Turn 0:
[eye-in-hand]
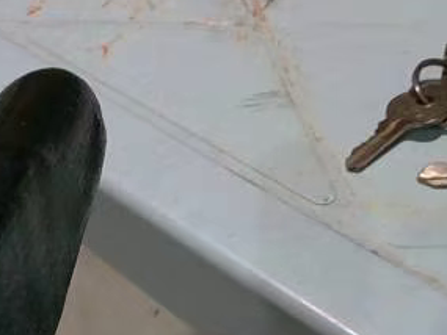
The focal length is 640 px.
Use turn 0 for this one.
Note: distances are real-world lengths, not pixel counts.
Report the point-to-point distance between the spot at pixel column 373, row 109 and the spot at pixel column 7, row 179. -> About 6.6 inches.
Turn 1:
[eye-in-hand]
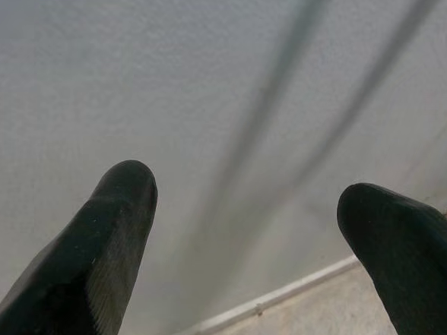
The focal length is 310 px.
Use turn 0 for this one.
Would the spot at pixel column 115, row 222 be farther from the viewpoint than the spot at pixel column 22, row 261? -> yes
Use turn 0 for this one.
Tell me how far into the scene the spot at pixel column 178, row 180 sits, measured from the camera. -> Maybe 7.6 inches.
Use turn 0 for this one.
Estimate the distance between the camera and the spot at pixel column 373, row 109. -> It's 8.6 inches away.
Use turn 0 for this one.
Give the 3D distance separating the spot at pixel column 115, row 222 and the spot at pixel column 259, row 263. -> About 1.9 inches, straight-line.
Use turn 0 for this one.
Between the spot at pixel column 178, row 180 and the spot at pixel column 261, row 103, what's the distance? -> approx 1.8 inches
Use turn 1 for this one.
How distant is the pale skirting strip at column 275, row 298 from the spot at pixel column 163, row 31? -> Looks like 27.6 inches.
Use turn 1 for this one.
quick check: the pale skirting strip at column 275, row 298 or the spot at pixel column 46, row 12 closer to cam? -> It looks like the spot at pixel column 46, row 12 is nearer.
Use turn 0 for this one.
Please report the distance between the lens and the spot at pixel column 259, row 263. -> About 6.8 inches from the camera.
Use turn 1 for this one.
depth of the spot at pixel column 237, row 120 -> 8.4 inches, roughly.
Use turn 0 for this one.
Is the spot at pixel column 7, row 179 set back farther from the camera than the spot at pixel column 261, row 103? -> no
